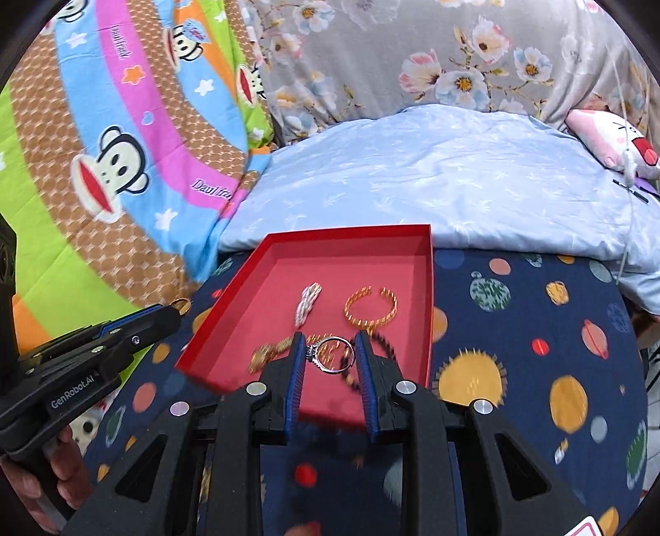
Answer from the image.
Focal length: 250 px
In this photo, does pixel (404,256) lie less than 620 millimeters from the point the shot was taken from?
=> Yes.
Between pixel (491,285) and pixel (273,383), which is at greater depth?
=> Pixel (491,285).
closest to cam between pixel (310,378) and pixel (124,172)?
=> Pixel (310,378).
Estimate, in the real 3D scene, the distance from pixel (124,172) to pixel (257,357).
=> Approx. 493 millimeters.
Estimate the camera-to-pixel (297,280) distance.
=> Approx. 355 millimeters.
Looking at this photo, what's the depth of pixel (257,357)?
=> Approx. 255 millimeters.
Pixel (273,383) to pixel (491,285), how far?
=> Approx. 276 millimeters.
